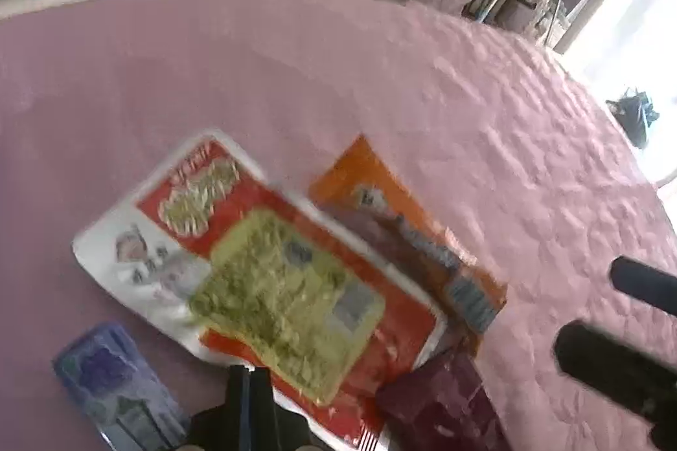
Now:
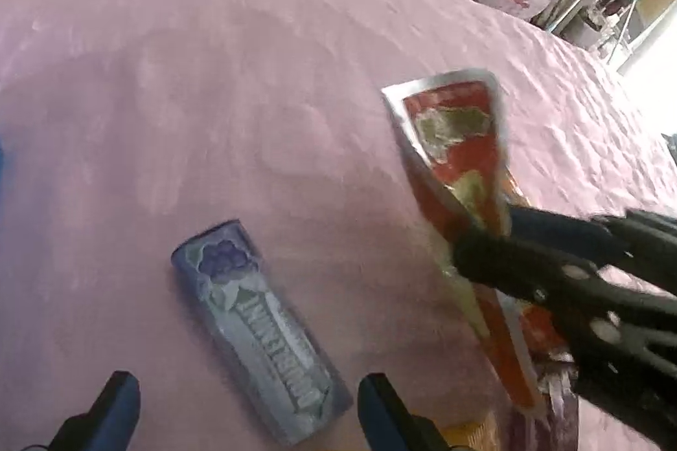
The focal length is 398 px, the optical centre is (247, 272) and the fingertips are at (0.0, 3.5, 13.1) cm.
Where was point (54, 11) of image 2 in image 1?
out of view
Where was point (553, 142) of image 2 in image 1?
[488, 146]
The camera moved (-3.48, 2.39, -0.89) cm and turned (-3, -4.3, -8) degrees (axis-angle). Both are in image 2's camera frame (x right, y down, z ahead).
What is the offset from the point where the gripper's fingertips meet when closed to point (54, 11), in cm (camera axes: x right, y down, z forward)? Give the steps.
In image 1: out of view, so can't triangulate
Estimated depth ≈ 19.2 cm
Right of the camera ≈ -12.4 cm
Down from the camera ≈ -16.8 cm
From the fingertips = (right, down, depth) − fingertips = (-12.4, -16.8, 19.2) − (0.0, 3.5, 13.1) = (-12.4, -20.3, 6.1) cm
Between the fingers? no
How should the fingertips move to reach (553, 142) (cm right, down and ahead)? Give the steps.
In image 1: (488, 146)
Lens distortion: too large to triangulate
Estimated depth ≈ 20.9 cm
Right of the camera ≈ 21.8 cm
Down from the camera ≈ -9.3 cm
From the fingertips = (right, down, depth) − fingertips = (21.8, -9.3, 20.9) − (0.0, 3.5, 13.1) = (21.8, -12.8, 7.8) cm
Between the fingers? no
